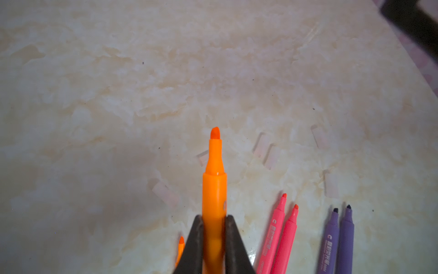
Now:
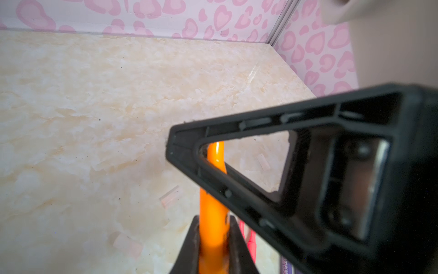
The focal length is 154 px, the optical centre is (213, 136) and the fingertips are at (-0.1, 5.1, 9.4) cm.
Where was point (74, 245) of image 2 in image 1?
[119, 183]
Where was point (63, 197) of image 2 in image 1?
[110, 136]
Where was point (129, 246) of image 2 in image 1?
[166, 195]
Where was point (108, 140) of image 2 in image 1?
[150, 86]
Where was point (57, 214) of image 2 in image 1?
[105, 151]
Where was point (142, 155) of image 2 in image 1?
[183, 107]
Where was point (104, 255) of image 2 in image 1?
[144, 198]
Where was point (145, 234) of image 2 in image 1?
[182, 187]
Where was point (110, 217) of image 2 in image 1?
[150, 163]
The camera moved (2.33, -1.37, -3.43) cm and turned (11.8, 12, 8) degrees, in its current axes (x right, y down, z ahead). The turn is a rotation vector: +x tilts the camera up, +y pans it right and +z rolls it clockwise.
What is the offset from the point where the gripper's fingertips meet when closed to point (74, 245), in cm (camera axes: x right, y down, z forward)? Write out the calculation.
In image 1: (119, 183)
Lens distortion: small
Without the rotation = (119, 183) rotated by (-11.8, -12, -8) degrees = (65, 253)
Parallax in x = 65 - 74 = -9 px, too small to triangulate
Depth by eye ≈ 19.2 cm
Right of the camera ≈ -17.4 cm
Down from the camera ≈ 12.8 cm
From the fingertips = (right, down, depth) - fingertips = (-17.4, 12.8, 19.2) - (-0.1, 5.1, 9.4) = (-17.3, 7.7, 9.8) cm
Is that point where the fingertips would close? no
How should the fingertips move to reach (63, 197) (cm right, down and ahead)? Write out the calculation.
In image 1: (110, 136)
Lens distortion: small, but non-square pixels can throw off triangulation
Depth by eye ≈ 21.1 cm
Right of the camera ≈ -20.6 cm
Down from the camera ≈ 7.8 cm
From the fingertips = (right, down, depth) - fingertips = (-20.6, 7.8, 21.1) - (-0.1, 5.1, 9.4) = (-20.5, 2.7, 11.7) cm
Is that point where the fingertips would close? no
